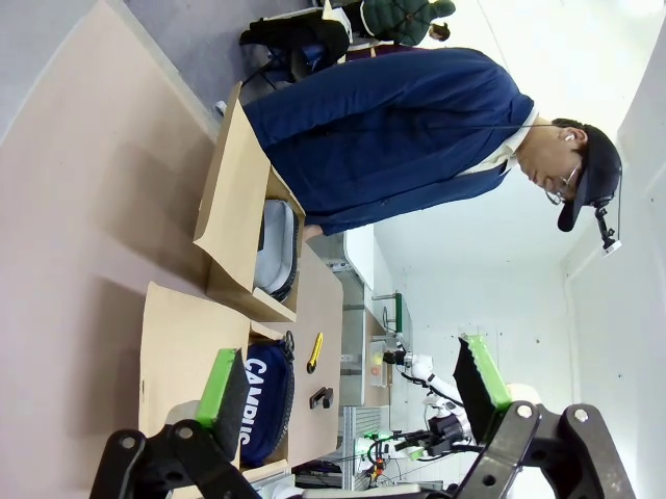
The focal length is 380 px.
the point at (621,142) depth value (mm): 2249
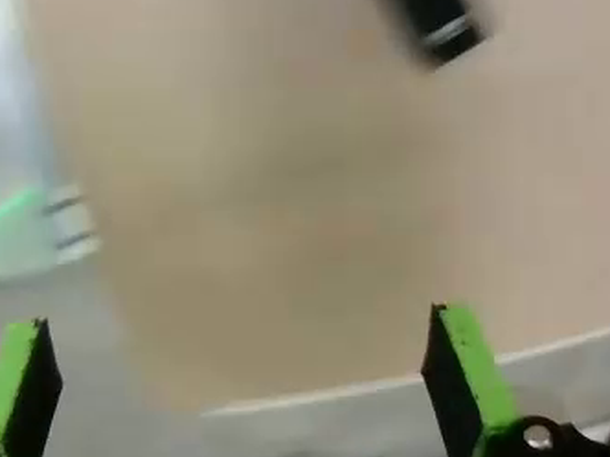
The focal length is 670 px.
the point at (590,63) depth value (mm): 300
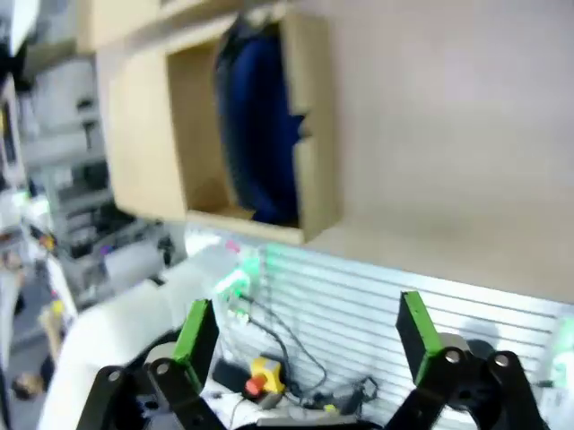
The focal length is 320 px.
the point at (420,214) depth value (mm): 331
